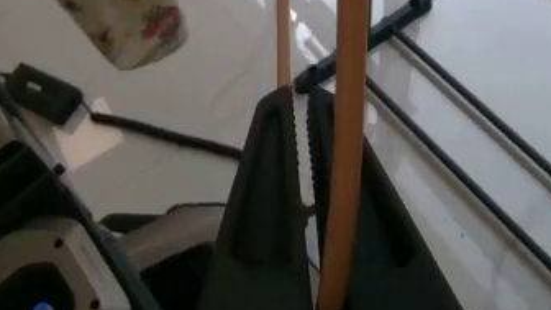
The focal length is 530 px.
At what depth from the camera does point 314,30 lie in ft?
4.061

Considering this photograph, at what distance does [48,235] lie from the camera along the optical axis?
1.316ft

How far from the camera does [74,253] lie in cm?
39.1

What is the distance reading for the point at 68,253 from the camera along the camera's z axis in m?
0.390
